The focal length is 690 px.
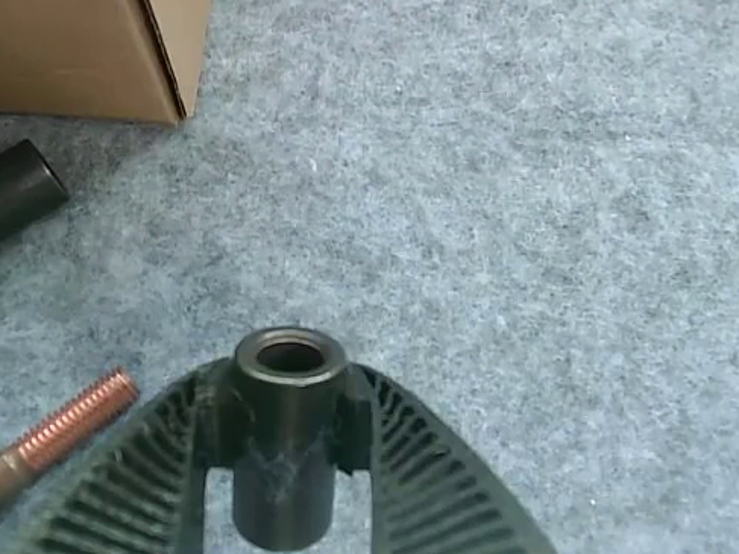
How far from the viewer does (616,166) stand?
186 mm

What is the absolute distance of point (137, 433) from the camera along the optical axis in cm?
9.9

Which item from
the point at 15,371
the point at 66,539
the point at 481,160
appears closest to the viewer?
the point at 66,539

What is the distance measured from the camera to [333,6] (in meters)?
0.20

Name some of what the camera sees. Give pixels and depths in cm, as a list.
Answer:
- black held sleeve (284, 474): 11.0 cm
- box (161, 28): 14.8 cm

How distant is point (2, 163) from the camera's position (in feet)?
0.53

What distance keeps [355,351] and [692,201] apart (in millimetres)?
97

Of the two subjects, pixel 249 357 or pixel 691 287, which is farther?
pixel 691 287

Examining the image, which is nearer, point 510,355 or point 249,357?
point 249,357

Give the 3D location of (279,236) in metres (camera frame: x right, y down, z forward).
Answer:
(-0.023, -0.010, 0.174)

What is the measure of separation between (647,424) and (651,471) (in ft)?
0.03

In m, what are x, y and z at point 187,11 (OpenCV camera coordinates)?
(-0.046, -0.066, 0.169)

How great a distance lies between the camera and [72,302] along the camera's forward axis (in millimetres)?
165

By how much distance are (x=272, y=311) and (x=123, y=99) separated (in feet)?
0.21

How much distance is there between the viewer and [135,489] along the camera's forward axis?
90mm

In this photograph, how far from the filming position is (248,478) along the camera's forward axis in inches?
4.40

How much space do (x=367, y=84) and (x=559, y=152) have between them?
0.06 metres

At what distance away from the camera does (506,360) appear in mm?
167
